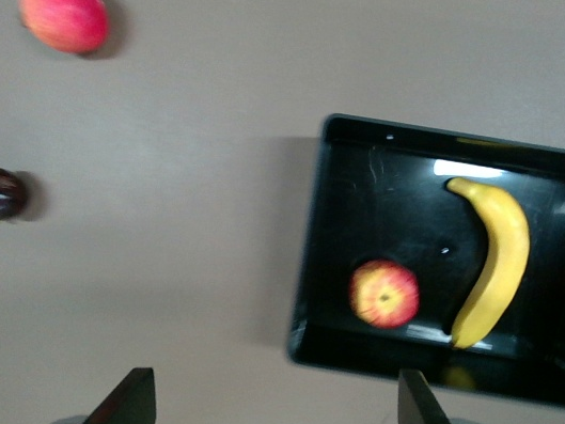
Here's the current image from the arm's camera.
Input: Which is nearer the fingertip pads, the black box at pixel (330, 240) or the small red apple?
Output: small red apple
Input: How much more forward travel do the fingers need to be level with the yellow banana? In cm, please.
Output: 27.7
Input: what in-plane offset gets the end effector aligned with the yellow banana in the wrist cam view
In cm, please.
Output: 21.6 to the right, 0.8 up
